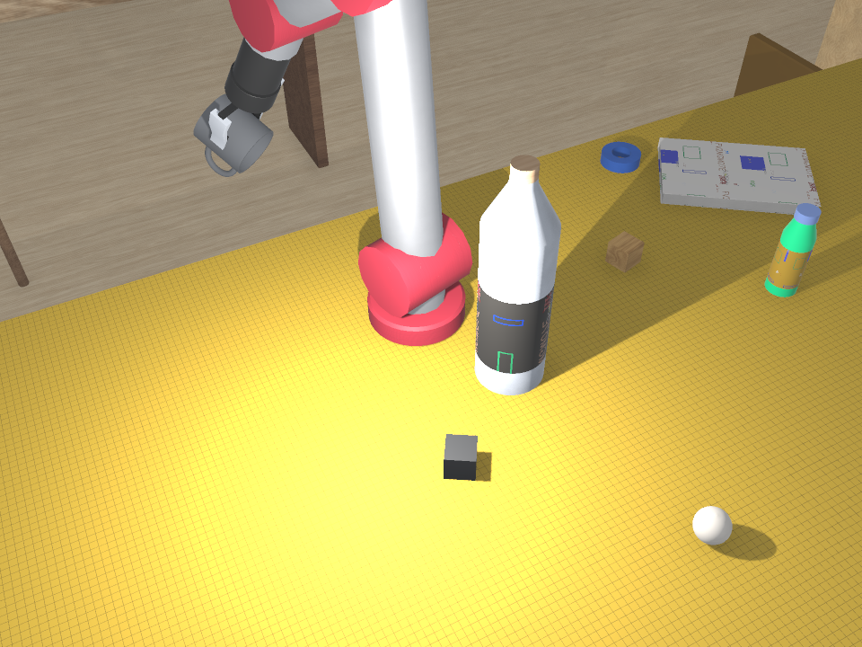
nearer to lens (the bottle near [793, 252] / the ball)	The ball.
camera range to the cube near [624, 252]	1199 mm.
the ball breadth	38 mm.
